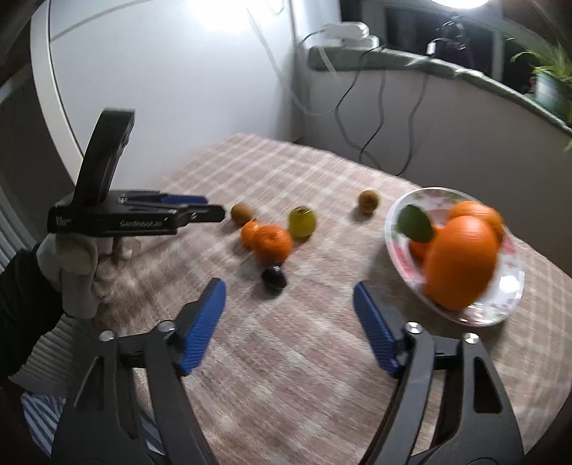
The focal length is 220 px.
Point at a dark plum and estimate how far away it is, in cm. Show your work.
Location: (273, 278)
Edges: (263, 283), (284, 273)
Size in the image = √((284 − 263)² + (283 − 273)²) = 23 px
Physical size ≈ 2.1 cm
Distance from the camera = focal length × physical size / size in the image = 220 × 2.1 / 23 = 20.1 cm
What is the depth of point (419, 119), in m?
0.430
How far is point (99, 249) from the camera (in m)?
0.147
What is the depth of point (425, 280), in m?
0.147
